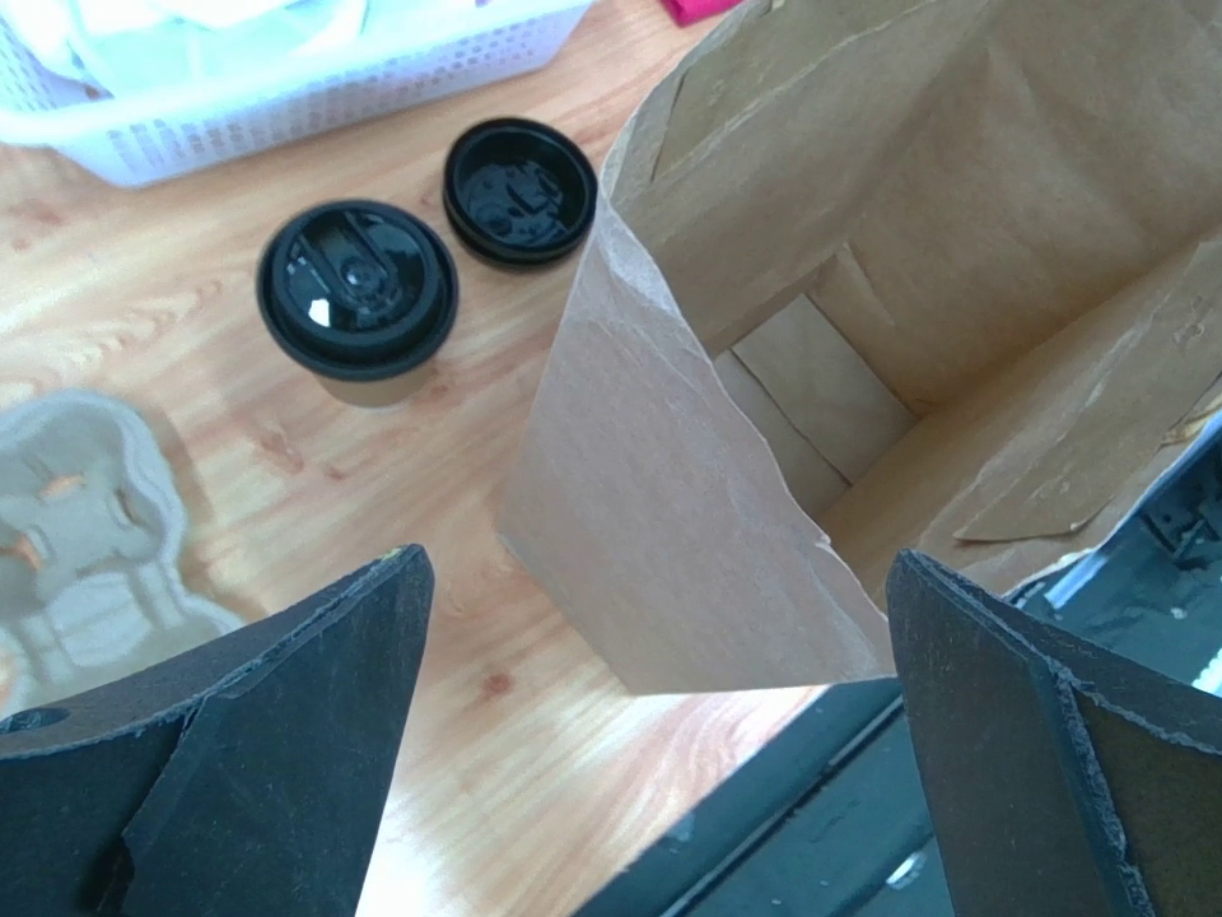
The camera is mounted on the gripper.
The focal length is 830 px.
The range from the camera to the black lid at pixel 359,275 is 37.0 centimetres.
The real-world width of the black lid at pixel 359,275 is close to 8.7 centimetres.
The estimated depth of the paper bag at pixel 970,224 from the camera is 40.6 centimetres.
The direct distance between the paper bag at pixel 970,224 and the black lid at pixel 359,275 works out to 29.2 centimetres.
